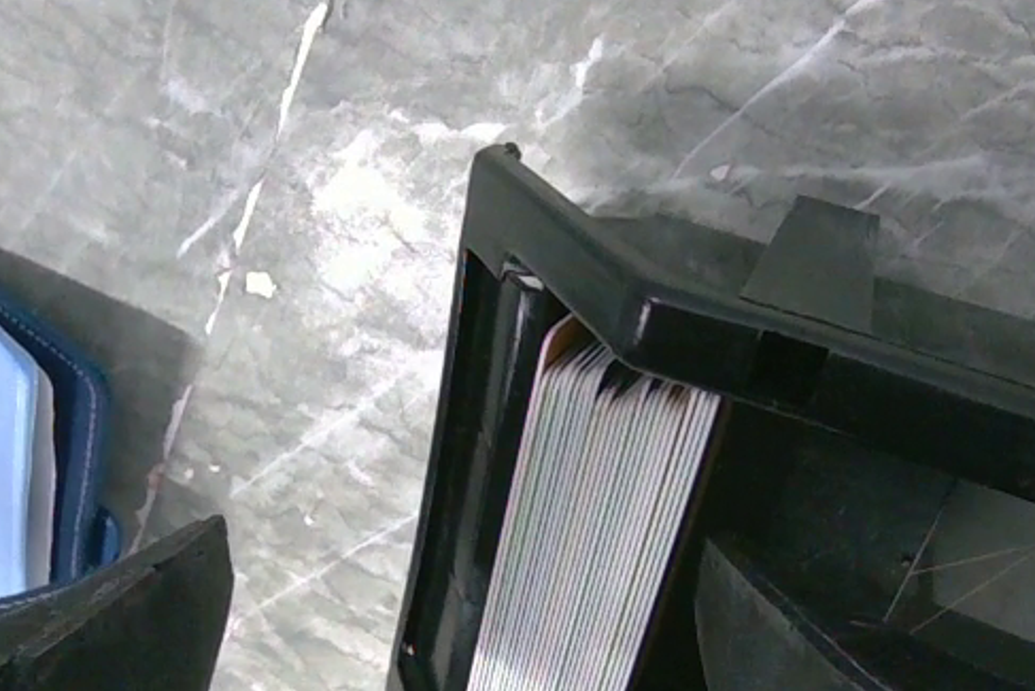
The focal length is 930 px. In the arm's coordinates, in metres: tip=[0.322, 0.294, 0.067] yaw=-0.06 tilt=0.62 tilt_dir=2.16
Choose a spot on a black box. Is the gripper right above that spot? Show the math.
Black box: pixel (638, 283)
Going straight down, the gripper lands at: (468, 531)
Gap right in the picture ≈ 0.034 m
Gap up in the picture ≈ 0.050 m
Picture right, in the arm's axes = (cos(yaw), sin(yaw)) = (cos(-0.06), sin(-0.06)) = (0.998, -0.060)
Picture up, in the arm's axes = (-sin(yaw), cos(yaw)) = (0.060, 0.998)
Move = gap right × picture right + gap up × picture up = 0.034 × (0.998, -0.060) + 0.050 × (0.060, 0.998) = (0.037, 0.048) m
Target = tip + move = (0.322, 0.294) + (0.037, 0.048) = (0.359, 0.342) m
Distance to move = √(0.037² + 0.048²) = 0.061 m
Lined up (within 0.02 m)? 0.061 ≥ 0.02, so no
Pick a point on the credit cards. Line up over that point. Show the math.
Credit cards: pixel (596, 581)
Going straight down, the gripper lands at: (468, 531)
Gap right in the picture ≈ 0.024 m
Gap up in the picture ≈ 0.000 m
Picture right, in the arm's axes = (cos(yaw), sin(yaw)) = (cos(-0.06), sin(-0.06)) = (0.998, -0.060)
Picture up, in the arm's axes = (-sin(yaw), cos(yaw)) = (0.060, 0.998)
Move = gap right × picture right + gap up × picture up = 0.024 × (0.998, -0.060) + 0.000 × (0.060, 0.998) = (0.024, -0.001) m
Target = tip + move = (0.322, 0.294) + (0.024, -0.001) = (0.346, 0.293) m
Distance to move = √(0.024² + (-0.001)²) = 0.024 m
Lined up already (within 0.02 m)? 0.024 ≥ 0.02, so no
